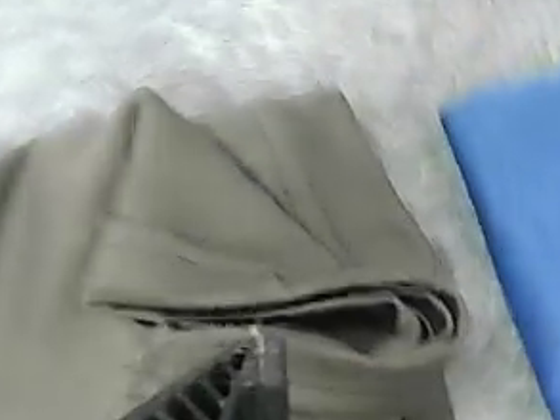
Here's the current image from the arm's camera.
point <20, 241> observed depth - 221 mm
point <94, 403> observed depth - 215 mm
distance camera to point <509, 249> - 227 mm
